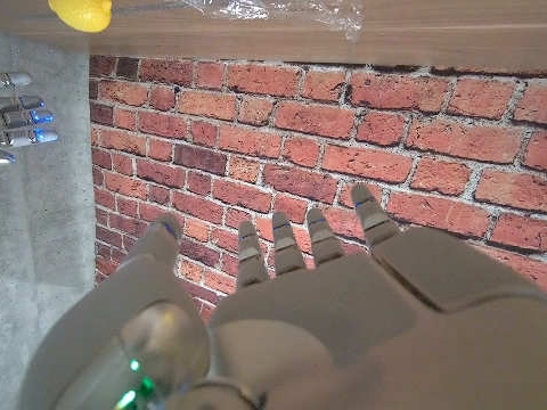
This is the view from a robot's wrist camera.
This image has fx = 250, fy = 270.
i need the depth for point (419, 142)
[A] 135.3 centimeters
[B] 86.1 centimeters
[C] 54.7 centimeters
[C]
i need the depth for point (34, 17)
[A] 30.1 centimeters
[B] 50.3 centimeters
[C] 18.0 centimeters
[B]
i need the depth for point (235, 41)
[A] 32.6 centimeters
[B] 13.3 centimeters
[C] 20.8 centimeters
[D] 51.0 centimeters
[D]
